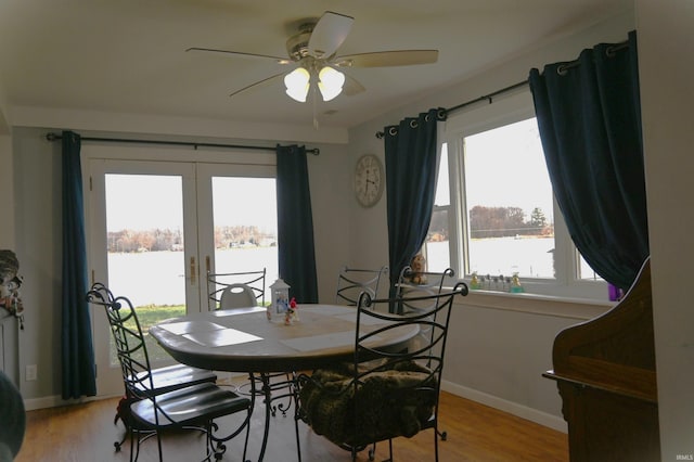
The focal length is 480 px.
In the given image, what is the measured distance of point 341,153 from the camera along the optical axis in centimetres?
508

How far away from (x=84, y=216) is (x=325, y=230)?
7.26ft

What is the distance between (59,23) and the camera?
7.84ft

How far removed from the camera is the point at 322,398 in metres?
1.92

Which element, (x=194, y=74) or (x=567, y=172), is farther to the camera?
(x=194, y=74)

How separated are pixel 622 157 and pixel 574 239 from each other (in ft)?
1.65

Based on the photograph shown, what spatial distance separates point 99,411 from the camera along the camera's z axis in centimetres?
363

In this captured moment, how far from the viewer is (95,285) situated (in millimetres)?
2717

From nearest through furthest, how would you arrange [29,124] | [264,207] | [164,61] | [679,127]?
[679,127], [164,61], [29,124], [264,207]

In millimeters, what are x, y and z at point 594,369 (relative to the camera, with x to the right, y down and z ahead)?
(660, 368, 1276)

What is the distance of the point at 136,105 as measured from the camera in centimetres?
389

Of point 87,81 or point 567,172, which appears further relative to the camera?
point 87,81

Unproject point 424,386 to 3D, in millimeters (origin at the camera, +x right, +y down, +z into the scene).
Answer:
(317, 636, 1956)

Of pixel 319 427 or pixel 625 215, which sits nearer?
pixel 319 427

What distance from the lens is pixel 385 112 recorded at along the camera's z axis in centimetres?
442

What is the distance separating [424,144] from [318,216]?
1.56 m

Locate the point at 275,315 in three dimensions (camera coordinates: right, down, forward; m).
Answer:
(-0.39, 0.46, 2.65)

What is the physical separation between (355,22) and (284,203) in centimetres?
243

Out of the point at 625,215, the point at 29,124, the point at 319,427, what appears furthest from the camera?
the point at 29,124

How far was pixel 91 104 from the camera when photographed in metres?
3.80

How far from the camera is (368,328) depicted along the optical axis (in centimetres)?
235

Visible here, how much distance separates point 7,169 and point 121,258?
1.08 meters

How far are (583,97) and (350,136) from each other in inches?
108
